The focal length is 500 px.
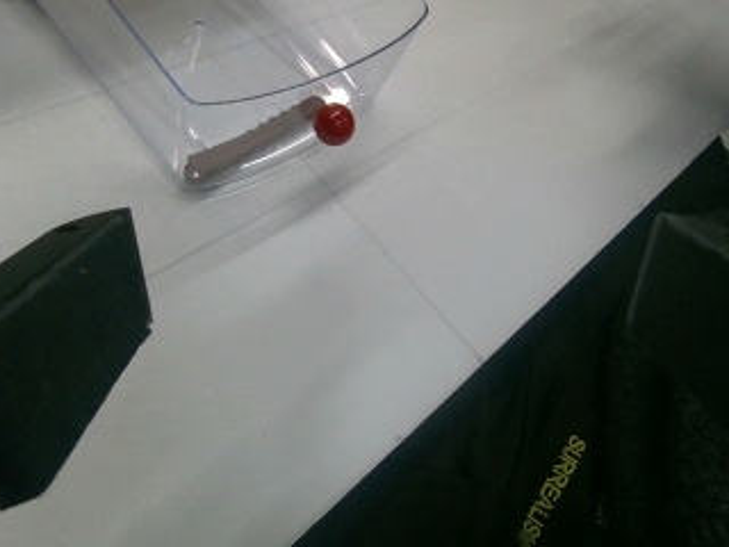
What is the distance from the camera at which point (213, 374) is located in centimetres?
17.5

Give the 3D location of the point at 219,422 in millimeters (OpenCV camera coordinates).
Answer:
(-50, 51, 168)

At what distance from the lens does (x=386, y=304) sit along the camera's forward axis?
8.19 inches

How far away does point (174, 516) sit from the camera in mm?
152

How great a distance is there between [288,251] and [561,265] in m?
0.135

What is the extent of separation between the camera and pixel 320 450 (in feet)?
0.569

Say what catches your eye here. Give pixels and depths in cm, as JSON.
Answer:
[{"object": "drawer", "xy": [260, 69], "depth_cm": 25.3}]

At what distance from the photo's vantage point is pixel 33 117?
204 mm

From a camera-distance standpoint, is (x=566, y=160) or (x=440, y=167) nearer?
(x=440, y=167)

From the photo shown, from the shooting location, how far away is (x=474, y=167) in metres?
0.260

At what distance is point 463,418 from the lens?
241 millimetres

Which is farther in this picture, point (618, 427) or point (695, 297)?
point (618, 427)

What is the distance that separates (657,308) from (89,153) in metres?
0.210

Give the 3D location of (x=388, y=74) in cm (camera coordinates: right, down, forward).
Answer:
(1.3, -10.7, 26.6)

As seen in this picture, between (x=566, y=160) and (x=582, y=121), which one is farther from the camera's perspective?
(x=582, y=121)

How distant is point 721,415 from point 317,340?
137mm

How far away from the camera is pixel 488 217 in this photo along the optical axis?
24.6 centimetres

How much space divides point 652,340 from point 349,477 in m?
0.117
